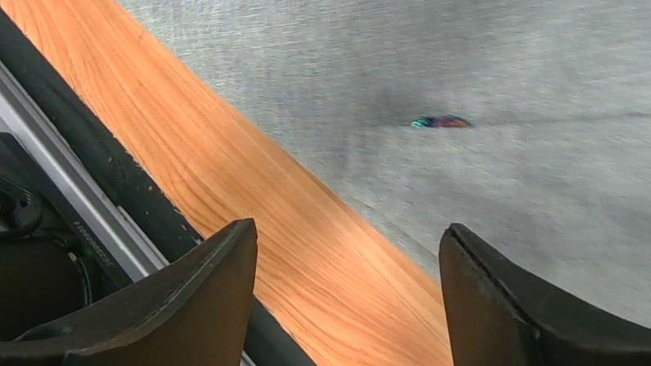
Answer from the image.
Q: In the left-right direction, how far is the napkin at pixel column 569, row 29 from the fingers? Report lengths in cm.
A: Right 8.6 cm.
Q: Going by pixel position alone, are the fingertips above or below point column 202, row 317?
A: Above.
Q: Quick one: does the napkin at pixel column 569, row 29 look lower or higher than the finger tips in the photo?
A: Higher.
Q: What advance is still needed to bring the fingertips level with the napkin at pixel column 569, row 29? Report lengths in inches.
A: 3.5 in.
